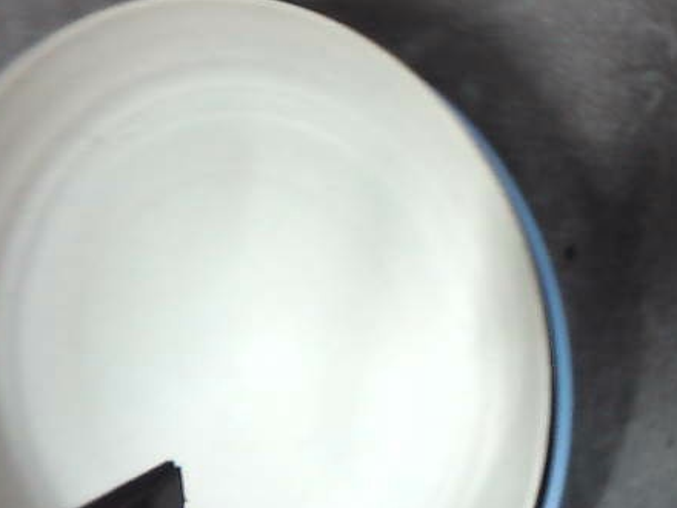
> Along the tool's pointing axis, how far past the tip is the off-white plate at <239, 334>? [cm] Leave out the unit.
9.8
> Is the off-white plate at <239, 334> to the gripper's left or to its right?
left
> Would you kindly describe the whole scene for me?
A large, round, pale dish fills most of the view, and it looks empty. A blue curved edge shows along its right side, and the surface around it is dark and mottled. A small part of a black object, probably the gripper, pokes in at the bottom left.
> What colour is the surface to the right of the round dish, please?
Dark grey
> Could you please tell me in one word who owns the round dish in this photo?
Unknown
